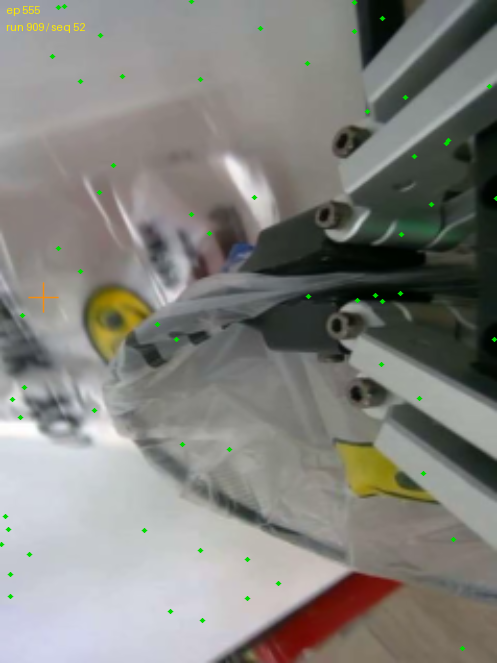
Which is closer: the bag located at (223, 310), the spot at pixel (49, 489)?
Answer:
the bag located at (223, 310)
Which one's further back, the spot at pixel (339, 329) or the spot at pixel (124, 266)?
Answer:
the spot at pixel (124, 266)
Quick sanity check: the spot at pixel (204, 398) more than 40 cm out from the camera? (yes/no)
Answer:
no
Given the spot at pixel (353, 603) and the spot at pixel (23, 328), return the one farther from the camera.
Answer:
the spot at pixel (353, 603)
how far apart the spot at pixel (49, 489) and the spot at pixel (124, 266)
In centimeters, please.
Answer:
29.7 cm
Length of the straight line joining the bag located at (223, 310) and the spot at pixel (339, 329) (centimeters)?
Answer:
3.9 cm
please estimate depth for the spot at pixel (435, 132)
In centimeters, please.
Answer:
6.0 cm
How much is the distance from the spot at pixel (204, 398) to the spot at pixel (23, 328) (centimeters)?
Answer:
24.0 cm
